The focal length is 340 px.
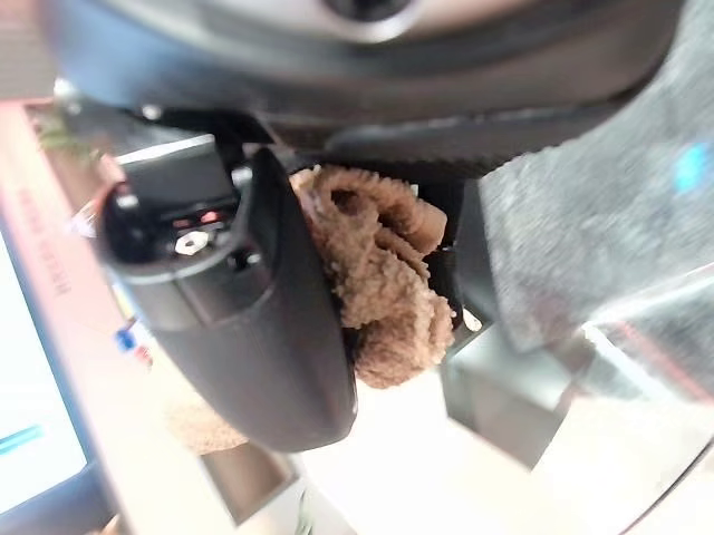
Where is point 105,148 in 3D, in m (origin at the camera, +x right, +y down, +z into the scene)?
(-0.042, -0.022, 0.056)

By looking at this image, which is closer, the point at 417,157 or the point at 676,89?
the point at 417,157

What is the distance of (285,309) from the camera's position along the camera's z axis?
61 millimetres

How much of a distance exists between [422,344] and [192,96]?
7.5cm

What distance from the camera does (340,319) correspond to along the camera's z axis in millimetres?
85

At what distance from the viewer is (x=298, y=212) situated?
0.066 metres

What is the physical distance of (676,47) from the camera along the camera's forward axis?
0.188m

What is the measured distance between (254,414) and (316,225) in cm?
4.8

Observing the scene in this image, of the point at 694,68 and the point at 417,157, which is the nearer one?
the point at 417,157

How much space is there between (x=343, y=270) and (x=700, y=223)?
267 millimetres

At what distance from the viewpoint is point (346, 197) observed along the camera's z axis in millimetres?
83

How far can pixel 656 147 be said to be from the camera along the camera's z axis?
0.214m

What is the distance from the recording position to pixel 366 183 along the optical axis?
0.266ft

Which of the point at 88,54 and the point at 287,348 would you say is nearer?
the point at 88,54

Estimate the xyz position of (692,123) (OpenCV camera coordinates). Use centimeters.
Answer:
(20.1, -9.3, 19.7)

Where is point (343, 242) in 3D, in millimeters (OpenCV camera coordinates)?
(-3, -9, 82)

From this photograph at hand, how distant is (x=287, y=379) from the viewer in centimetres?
7.4

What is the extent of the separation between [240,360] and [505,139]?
67mm

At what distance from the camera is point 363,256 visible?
3.23 inches

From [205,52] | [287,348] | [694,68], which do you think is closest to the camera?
[205,52]

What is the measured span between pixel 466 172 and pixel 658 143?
0.220 m

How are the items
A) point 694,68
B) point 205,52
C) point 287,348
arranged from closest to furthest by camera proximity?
point 205,52 < point 287,348 < point 694,68

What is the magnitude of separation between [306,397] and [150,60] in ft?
0.229
